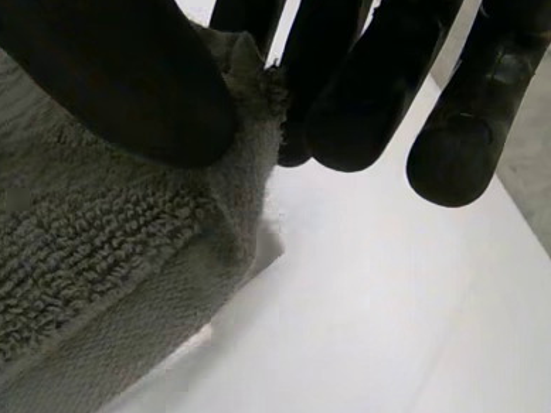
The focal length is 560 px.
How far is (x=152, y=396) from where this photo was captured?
20.7 centimetres

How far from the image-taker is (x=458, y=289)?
41.1 centimetres

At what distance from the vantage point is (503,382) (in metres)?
0.40

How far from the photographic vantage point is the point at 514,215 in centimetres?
58.5

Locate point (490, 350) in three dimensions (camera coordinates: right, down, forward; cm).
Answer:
(15.8, 10.5, 40.8)

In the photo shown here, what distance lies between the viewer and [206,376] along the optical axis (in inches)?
8.92

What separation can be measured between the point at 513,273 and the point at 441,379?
0.20 meters

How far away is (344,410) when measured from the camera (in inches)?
10.73

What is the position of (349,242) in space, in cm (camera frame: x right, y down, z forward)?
(4.4, 2.2, 33.8)

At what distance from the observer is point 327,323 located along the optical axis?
0.962ft

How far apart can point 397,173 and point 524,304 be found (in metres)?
0.18

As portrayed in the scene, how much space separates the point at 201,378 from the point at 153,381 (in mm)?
23

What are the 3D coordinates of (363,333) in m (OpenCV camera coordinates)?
(0.049, 0.070, 0.309)

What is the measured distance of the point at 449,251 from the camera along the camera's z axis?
1.408ft

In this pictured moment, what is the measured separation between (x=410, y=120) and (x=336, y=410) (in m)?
0.30

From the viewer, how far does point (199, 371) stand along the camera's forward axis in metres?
0.23

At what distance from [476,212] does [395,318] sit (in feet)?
0.69
